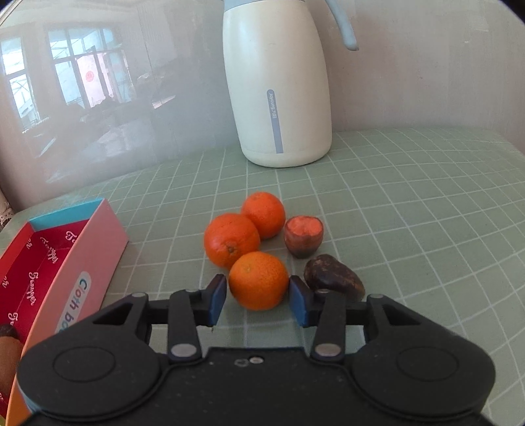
The small orange near <258, 278> stays put while the white thermos jug is moved to it. Is that move closer to the camera or farther from the camera?
Closer.
Is the small orange near <258, 278> less than 60 mm wide?
Yes.
Direction in the image for moving the small orange near <258, 278> to the white thermos jug? Answer up or down.
Up.
would the white thermos jug travel farther from the camera or closer to it on its way to the dark wrinkled fruit near <325, 271>?
Closer.
Down or up: in the picture, where is the white thermos jug compared with the dark wrinkled fruit near <325, 271>?
Up.
